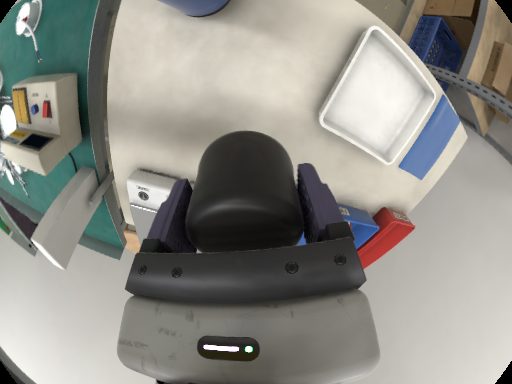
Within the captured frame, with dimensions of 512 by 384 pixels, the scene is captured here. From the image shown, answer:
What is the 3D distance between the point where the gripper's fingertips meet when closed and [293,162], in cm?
20.5

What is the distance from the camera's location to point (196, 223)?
0.088 m

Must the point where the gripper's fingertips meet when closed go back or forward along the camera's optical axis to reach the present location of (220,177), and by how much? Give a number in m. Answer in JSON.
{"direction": "back", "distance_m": 0.041}

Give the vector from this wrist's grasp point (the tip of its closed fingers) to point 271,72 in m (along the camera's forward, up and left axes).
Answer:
(0.082, 0.161, -0.029)

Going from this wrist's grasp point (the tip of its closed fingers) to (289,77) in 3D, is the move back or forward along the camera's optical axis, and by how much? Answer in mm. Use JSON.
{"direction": "forward", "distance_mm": 87}

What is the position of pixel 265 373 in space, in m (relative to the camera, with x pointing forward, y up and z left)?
(0.033, -0.050, -0.003)

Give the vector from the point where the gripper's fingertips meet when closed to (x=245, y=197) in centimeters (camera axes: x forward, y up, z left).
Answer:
(-5.1, -0.3, -0.3)

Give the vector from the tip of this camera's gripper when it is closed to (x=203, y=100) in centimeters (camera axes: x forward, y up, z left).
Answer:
(10.5, 13.1, 6.8)

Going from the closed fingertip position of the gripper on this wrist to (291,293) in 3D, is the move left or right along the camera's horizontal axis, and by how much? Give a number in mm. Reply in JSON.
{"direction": "right", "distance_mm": 19}

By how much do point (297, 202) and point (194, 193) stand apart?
0.056 meters

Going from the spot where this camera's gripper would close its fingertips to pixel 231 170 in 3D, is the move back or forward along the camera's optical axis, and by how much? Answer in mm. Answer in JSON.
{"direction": "back", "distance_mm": 39}

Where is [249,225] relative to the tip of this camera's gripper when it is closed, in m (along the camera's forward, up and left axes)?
(-0.043, -0.016, -0.005)

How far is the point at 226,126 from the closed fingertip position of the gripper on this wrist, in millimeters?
172

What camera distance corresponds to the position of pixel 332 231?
0.240ft

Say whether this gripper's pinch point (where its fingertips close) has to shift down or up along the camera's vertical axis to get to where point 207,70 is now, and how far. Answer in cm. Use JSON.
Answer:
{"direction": "up", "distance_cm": 16.4}

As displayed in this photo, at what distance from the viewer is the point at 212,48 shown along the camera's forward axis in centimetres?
18.6

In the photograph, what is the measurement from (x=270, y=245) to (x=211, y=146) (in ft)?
0.248

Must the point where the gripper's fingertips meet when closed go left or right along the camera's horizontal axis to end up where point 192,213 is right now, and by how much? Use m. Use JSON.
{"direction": "left", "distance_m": 0.024}

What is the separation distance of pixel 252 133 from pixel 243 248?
74mm

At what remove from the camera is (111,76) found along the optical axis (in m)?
0.185
